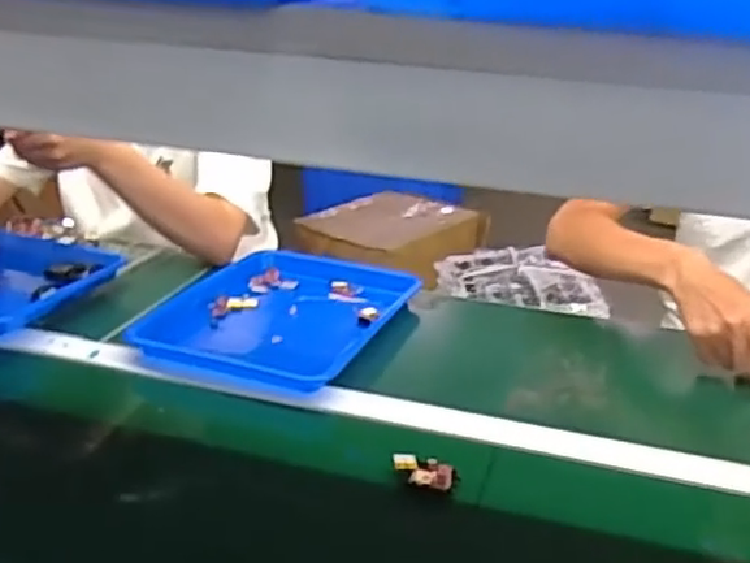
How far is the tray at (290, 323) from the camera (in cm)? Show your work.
Edge pixels: (123, 338), (421, 284)
True size ≈ 35.5 cm
Apparent size = √((421 - 123)² + (338 - 284)²) = 303 px
Focal length ≈ 850 px
Distance from the camera = focal length × true size / apparent size = 850 × 35.5 / 303 = 99.6 cm
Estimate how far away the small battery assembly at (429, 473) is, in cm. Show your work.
Edge pixels: (393, 466), (458, 479)
True size ≈ 5.9 cm
Apparent size = √((458 - 393)² + (479 - 466)²) = 66 px
Distance from the camera = focal length × true size / apparent size = 850 × 5.9 / 66 = 76.0 cm
